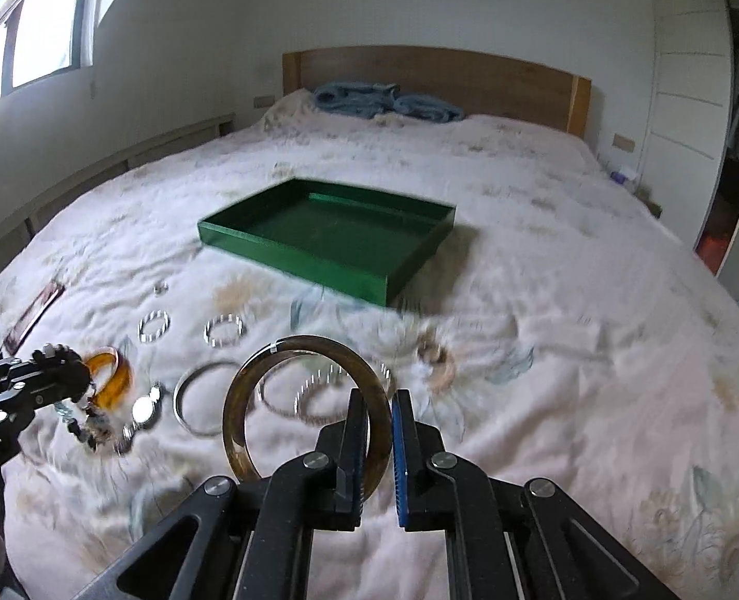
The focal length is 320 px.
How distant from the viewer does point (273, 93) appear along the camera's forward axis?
69.06 inches

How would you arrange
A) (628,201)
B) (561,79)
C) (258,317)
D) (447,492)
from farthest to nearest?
(561,79) → (628,201) → (258,317) → (447,492)

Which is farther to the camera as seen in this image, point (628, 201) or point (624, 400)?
point (628, 201)

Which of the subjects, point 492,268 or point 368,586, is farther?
point 492,268

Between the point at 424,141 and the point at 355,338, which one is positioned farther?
the point at 424,141

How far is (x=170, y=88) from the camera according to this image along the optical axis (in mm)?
1273

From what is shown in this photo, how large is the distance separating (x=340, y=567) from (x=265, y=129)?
1614 mm

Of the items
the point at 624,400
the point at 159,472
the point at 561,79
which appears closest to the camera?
the point at 159,472

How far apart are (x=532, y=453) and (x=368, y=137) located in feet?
3.781

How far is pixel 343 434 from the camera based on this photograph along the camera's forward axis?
90 millimetres

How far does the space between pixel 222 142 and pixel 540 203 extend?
47.72 inches

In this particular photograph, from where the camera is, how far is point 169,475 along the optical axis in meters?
0.161

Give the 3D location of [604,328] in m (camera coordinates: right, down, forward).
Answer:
(0.246, 0.028, 0.269)

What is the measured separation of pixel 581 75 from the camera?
1.175 m

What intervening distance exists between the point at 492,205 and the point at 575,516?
546mm

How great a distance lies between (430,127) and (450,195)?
942 millimetres

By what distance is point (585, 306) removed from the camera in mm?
299

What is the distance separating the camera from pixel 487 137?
116.9 cm

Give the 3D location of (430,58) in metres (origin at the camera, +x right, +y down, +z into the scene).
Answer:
(0.325, -1.346, 1.379)

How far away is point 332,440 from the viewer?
0.291 feet

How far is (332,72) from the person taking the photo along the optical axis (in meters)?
1.555

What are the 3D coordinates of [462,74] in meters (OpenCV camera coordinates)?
(0.492, -1.250, 1.384)

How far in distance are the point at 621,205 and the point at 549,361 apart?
766 mm
